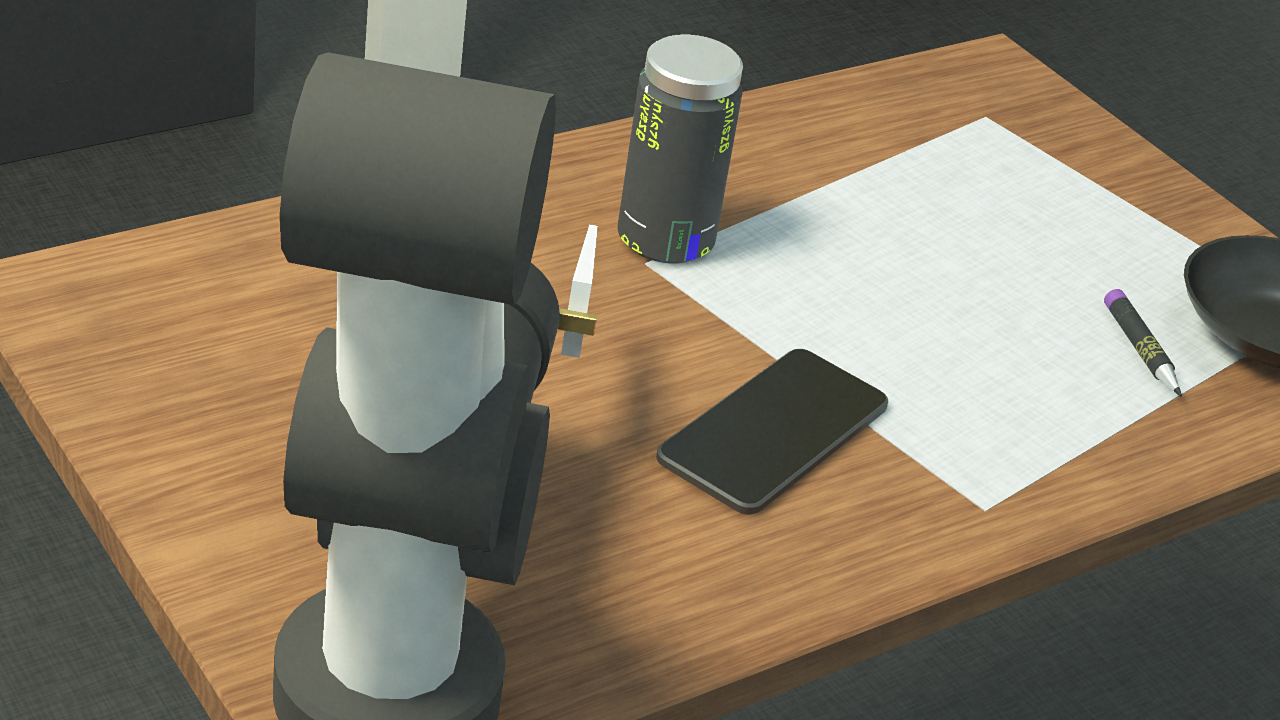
<question>What distance separates the jar @ (x=680, y=148) from the phone @ (x=772, y=430)? No need to be exact. Write numbers in words.</question>
<answer>Twenty centimetres.</answer>
<question>Estimate, in the real 3D scene, the distance from the marker @ (x=1142, y=339) to the surface at (x=428, y=650). No need to be exact. Write numbers in words.</question>
<answer>Sixty centimetres.</answer>
<question>From the camera's point of view, is the jar @ (x=680, y=148) more than 90 centimetres away? Yes or no?</question>
<answer>Yes.</answer>
<question>Please report the distance between the lens and the marker @ (x=1142, y=339). No need to be exact. Write numbers in words.</question>
<answer>One hundred forty-seven centimetres.</answer>
<question>does the camera sit more than 200 centimetres from the surface at (x=538, y=547)
Yes or no?</question>
<answer>No.</answer>
<question>Depth to the surface at (x=481, y=168), please. No need to be exact. Write numbers in words.</question>
<answer>Eighty-eight centimetres.</answer>
<question>the depth at the phone @ (x=772, y=430)? No need to be exact. Write numbers in words.</question>
<answer>One hundred thirty-five centimetres.</answer>
